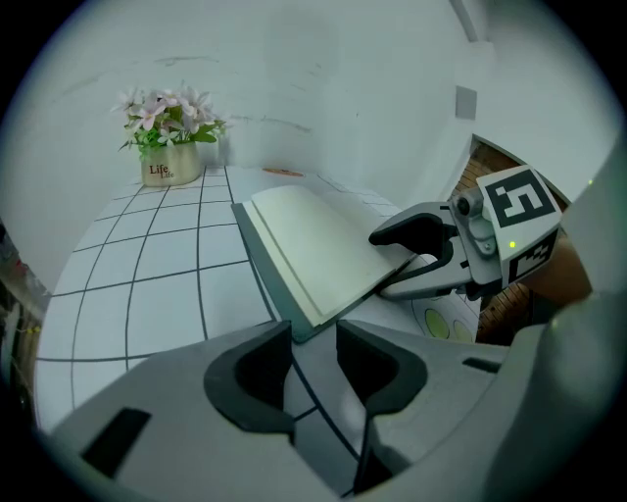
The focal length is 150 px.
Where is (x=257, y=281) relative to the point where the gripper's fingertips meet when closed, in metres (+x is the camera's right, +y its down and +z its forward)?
(-0.062, -0.023, 0.022)

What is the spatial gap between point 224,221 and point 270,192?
8.6 centimetres

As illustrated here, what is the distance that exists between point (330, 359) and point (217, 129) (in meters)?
0.41

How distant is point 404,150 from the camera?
62.2 cm

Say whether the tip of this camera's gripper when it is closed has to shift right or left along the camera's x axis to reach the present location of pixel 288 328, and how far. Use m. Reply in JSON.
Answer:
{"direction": "left", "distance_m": 0.025}

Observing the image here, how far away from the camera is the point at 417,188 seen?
89.5 cm

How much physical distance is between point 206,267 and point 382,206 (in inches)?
19.46

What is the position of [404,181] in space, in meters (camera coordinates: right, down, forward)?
(0.546, -0.417, 0.779)

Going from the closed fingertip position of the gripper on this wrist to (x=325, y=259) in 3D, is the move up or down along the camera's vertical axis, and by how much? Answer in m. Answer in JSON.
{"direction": "up", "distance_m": 0.043}

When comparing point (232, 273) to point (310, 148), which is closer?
point (232, 273)

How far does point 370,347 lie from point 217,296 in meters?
0.12

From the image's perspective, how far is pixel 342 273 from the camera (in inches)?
6.26

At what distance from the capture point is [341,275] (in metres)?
0.16

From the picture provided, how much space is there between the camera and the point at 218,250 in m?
0.14

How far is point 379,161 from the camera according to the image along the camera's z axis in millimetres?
608

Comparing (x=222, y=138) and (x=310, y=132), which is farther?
(x=310, y=132)

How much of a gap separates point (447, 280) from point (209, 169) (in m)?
0.51

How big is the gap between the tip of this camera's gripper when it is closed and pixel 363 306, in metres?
0.06

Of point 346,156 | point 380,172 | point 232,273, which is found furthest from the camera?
point 380,172

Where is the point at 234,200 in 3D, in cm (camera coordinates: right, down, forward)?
(-13.6, -8.4, 22.7)

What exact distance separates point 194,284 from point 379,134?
76.8cm

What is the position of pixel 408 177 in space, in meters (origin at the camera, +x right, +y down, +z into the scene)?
(0.573, -0.444, 0.770)

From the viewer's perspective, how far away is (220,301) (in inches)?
4.20

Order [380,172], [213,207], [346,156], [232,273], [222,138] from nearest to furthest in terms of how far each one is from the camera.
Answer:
[232,273] < [213,207] < [222,138] < [346,156] < [380,172]

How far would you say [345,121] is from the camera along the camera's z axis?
424 millimetres

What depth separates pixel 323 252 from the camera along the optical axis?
0.566ft
